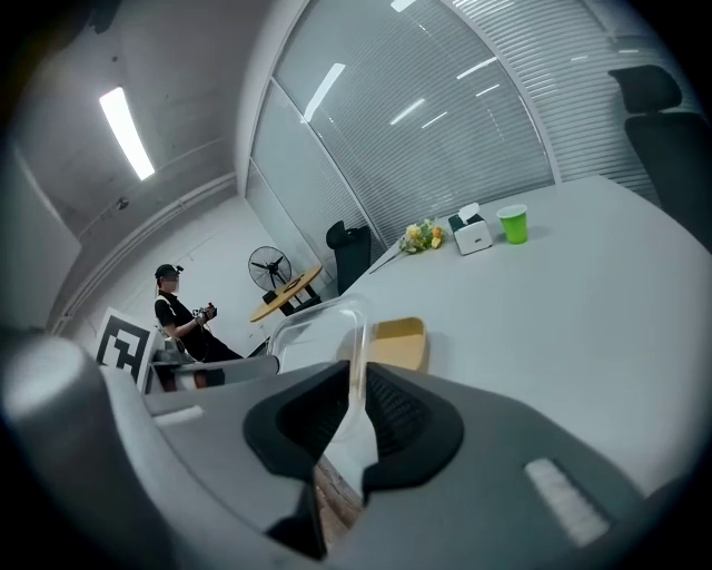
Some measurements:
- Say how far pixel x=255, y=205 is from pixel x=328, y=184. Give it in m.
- roughly 1.90 m
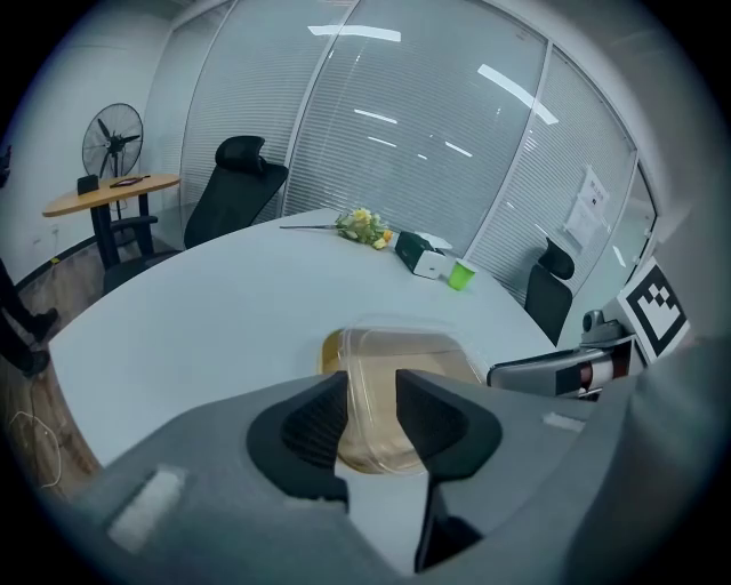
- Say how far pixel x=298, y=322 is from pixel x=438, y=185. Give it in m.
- roughly 0.87 m
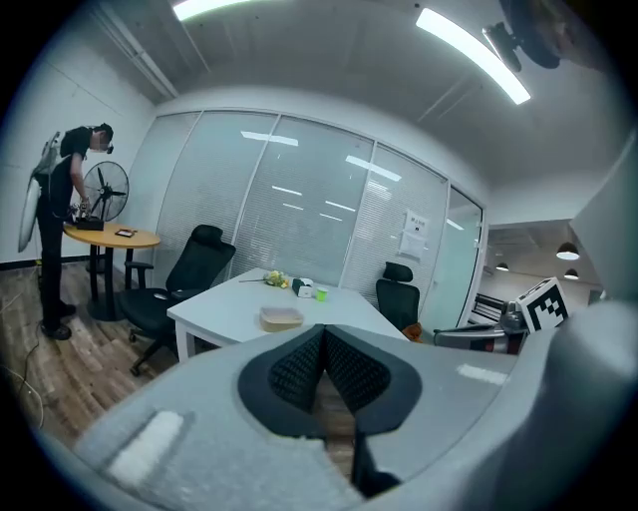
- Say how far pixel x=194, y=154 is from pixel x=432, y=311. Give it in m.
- roughly 3.40 m
